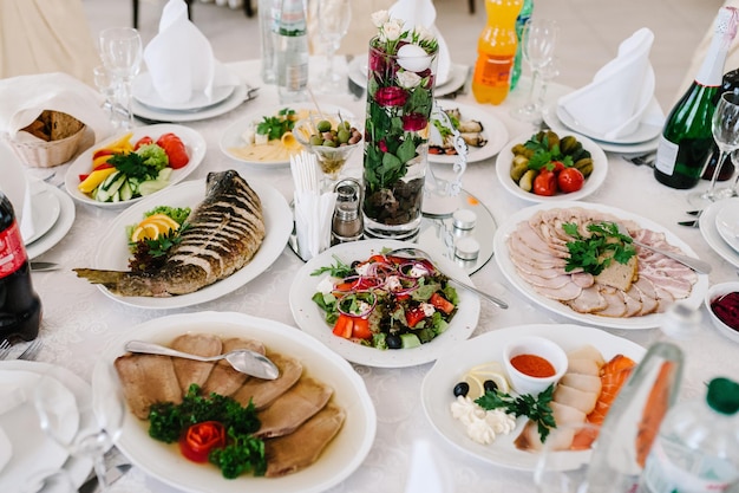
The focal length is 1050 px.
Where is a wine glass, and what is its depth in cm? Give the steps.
Position in the image: (536, 62)
Edge pixels: (528, 121), (543, 19)
Size in the image = sqrt((543 - 528)^2 + (121 - 19)^2) = 103 px
Actual size: about 17.9 cm
Depth = focal length * actual size / size in the image = 1050 * 17.9 / 103 = 182.5 cm
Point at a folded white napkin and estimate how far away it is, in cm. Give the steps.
Position in the image: (616, 91)
Edge pixels: (588, 134), (653, 33)
Size in the image = sqrt((653 - 588)^2 + (134 - 33)^2) = 120 px
Actual size: about 20.3 cm
Depth = focal length * actual size / size in the image = 1050 * 20.3 / 120 = 177.6 cm
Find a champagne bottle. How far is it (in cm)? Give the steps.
Position in the image: (694, 114)
Edge pixels: (671, 185), (732, 7)
Size in the image = sqrt((732 - 671)^2 + (185 - 7)^2) = 188 px
Actual size: about 29.7 cm
Depth = focal length * actual size / size in the image = 1050 * 29.7 / 188 = 165.9 cm
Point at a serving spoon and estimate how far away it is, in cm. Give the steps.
Position in the image: (233, 357)
Edge pixels: (125, 345), (279, 369)
Size in the image = sqrt((279 - 125)^2 + (369 - 345)^2) = 156 px
Actual size: about 19.1 cm
Depth = focal length * actual size / size in the image = 1050 * 19.1 / 156 = 128.6 cm
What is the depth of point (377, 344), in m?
1.351
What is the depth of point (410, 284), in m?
1.411
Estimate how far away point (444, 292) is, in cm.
142.4
